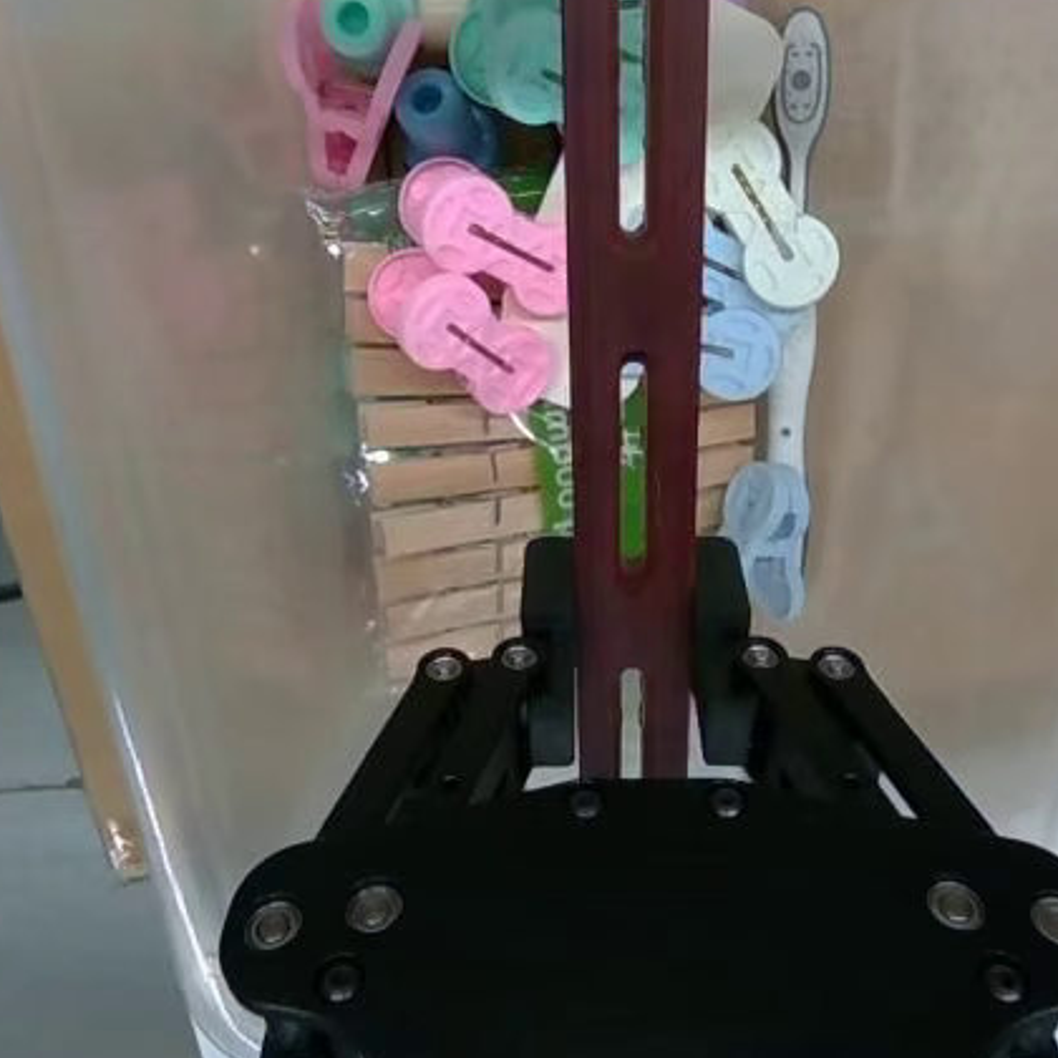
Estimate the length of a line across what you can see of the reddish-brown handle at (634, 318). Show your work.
Real span ≈ 2.0 cm
Endpoints: (570, 318), (699, 318)
Span in pixels = 699 − 570 = 129 px
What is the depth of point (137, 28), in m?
0.274
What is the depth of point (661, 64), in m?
0.141
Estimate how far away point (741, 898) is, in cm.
10.9
